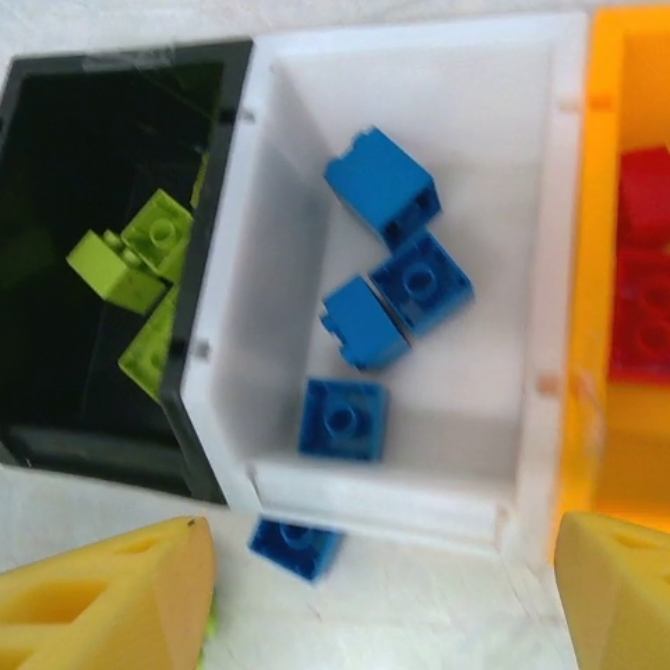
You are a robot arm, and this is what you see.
Q1. What is the lateral distance, with direction, from the gripper tips to the white bin seen at (479, 377)?
[1] left 4.3 cm [2] right 4.3 cm
A1. [2] right 4.3 cm

Q2. Quick check: fingertips to the white bin seen at (479, 377), along the approach axis, how far?
[1] 9.4 cm [2] 13.6 cm
A2. [2] 13.6 cm

